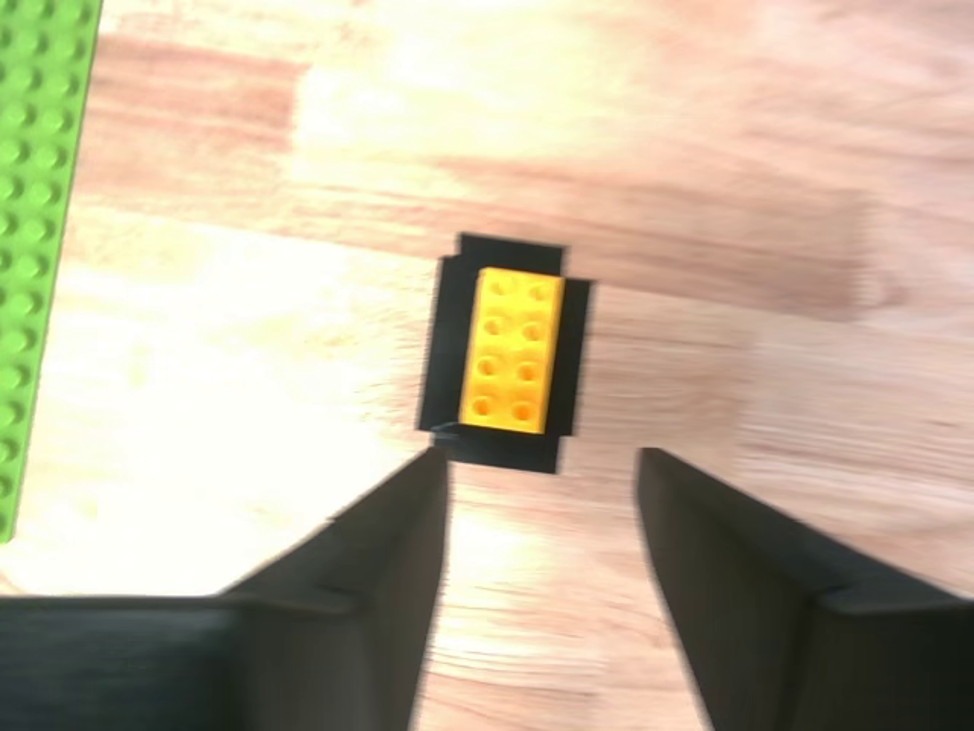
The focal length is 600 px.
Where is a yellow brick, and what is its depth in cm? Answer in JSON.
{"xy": [515, 303], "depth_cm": 25.2}
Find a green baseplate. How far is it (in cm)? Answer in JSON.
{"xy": [49, 37], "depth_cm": 26.8}
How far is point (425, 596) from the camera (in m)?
0.084
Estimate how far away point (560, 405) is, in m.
0.271
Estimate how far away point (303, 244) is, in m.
0.270
